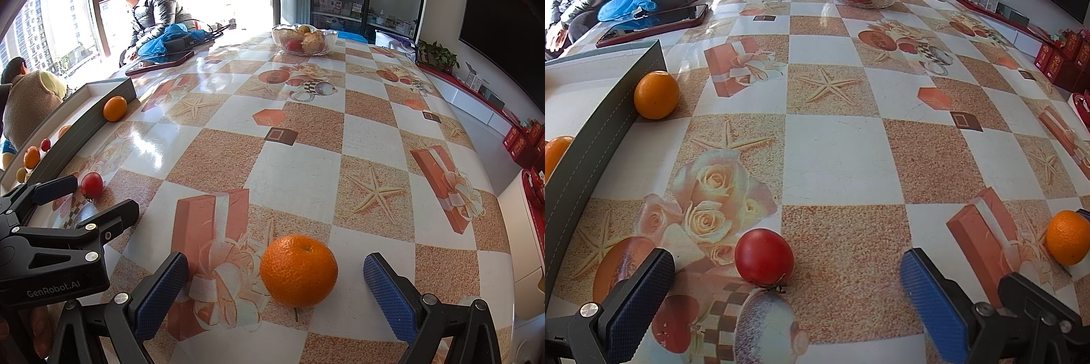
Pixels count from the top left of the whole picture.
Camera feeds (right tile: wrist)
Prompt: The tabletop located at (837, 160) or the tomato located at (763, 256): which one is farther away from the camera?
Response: The tabletop.

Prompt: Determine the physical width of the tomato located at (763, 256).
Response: 2.3 centimetres.

